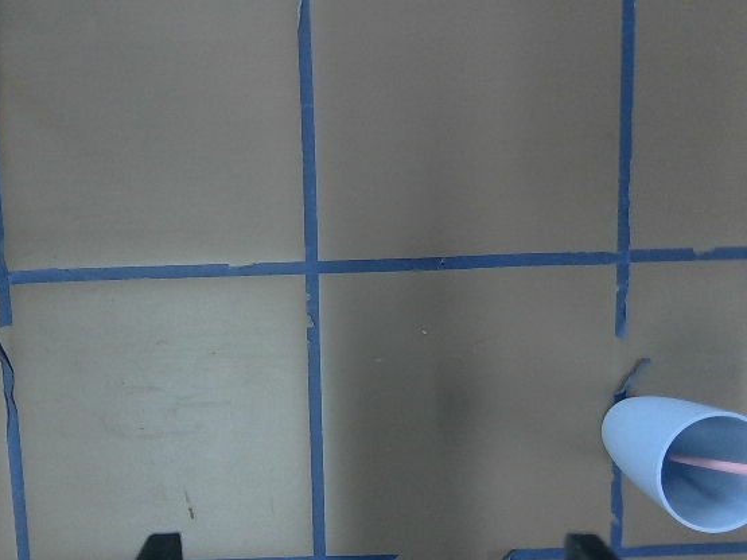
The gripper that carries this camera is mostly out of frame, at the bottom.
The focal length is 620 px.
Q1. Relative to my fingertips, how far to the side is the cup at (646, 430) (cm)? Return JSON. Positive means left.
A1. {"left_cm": -20.6}

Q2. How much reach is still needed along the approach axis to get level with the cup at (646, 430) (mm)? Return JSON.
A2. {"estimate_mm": 260}

